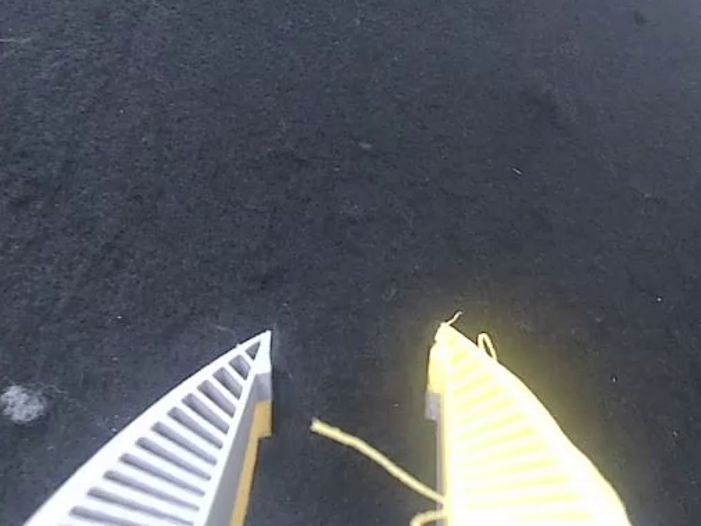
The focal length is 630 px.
How far does the surface at (x=480, y=297) lie from the point of view of this shot? Tell me briefly. It's about 22.4 centimetres away.
Check if the surface at (x=235, y=442) is closer to camera than the surface at (x=562, y=115). Write 1 for yes and 0 for no. 1
How far back from the lens is the surface at (x=6, y=285)? Tell me briefly. Roughly 18.9 centimetres.
